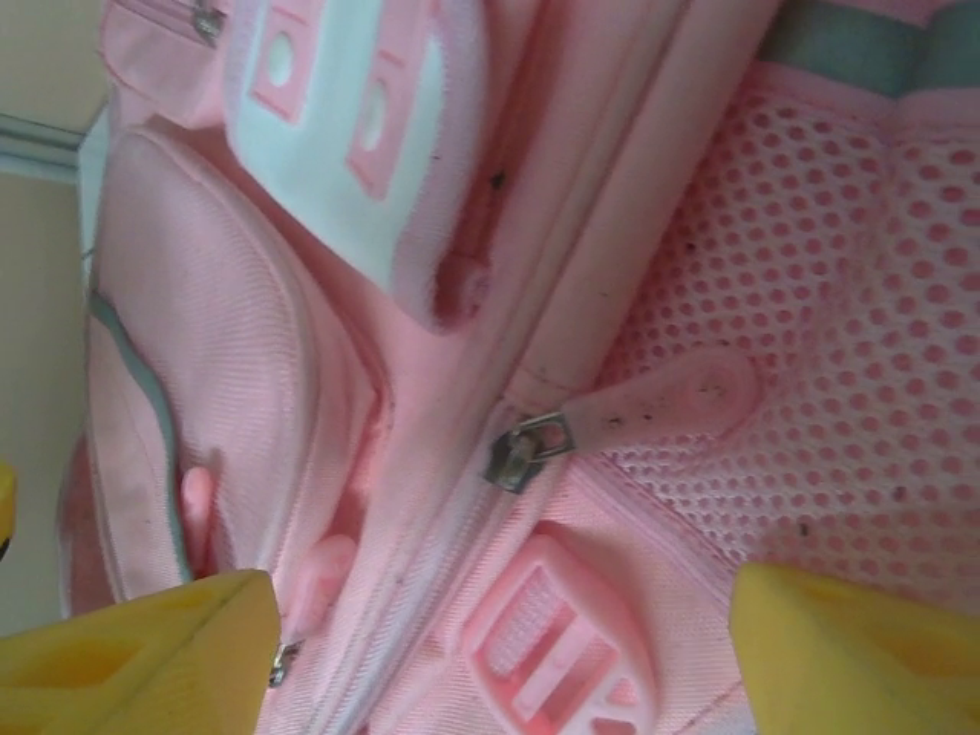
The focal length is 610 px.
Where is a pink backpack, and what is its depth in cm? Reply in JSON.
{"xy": [512, 320], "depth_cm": 10.4}
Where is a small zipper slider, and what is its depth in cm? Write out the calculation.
Position in the image: (702, 391)
Opposite edges: (489, 480), (754, 372)
Size in the image = sqrt((754 - 489)^2 + (480 - 372)^2) = 286 px
Actual size: about 4.8 cm
Distance from the camera = focal length * actual size / size in the image = 610 * 4.8 / 286 = 10.2 cm
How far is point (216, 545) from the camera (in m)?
0.18
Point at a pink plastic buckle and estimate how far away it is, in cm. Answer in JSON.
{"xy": [553, 642], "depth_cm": 11.4}
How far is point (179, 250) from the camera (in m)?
0.21
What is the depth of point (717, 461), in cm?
9.2
